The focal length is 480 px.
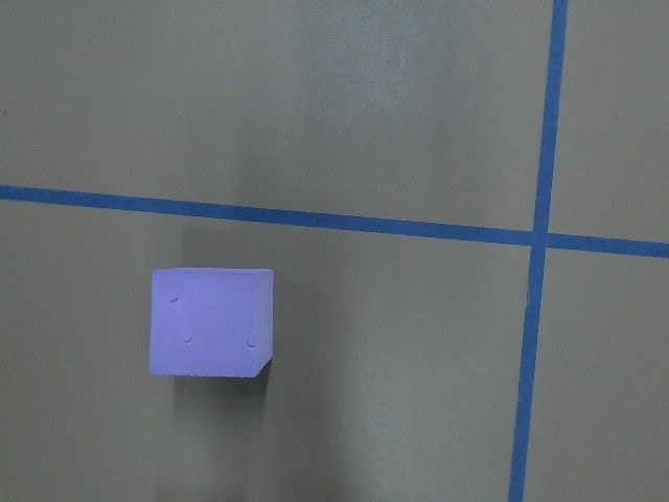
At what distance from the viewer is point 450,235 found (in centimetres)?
33.6

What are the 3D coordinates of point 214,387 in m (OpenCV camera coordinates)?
(-0.084, 0.097, 0.339)

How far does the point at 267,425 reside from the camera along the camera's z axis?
13.28 inches

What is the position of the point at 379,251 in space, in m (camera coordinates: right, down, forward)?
(0.032, 0.002, 0.337)

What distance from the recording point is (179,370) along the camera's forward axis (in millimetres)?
277

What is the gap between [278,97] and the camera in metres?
0.340

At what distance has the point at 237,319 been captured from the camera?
0.278 metres

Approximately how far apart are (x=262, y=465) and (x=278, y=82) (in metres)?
0.270

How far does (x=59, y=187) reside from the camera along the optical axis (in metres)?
0.344

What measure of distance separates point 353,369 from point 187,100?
0.223 meters

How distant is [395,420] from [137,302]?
19.9 centimetres

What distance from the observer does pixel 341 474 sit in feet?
1.101

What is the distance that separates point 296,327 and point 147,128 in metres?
0.176

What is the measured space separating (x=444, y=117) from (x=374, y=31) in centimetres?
7.8

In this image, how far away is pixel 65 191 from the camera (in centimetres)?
34.4

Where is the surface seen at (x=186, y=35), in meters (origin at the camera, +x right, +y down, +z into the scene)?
(-0.105, -0.152, 0.343)

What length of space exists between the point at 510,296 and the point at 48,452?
344mm

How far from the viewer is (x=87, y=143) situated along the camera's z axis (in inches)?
13.53
